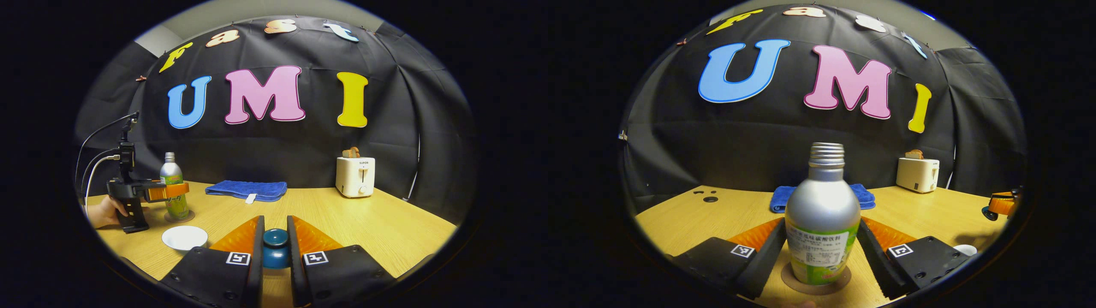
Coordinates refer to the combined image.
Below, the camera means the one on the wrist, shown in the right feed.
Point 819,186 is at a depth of 4.0 in.
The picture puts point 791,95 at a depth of 15.0 in.
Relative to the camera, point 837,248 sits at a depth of 3.6 in.
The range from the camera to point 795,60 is 13.6 in.
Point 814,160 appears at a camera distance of 4.2 in.
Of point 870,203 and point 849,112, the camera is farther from point 849,112.
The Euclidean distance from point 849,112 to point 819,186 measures 16.2 in.
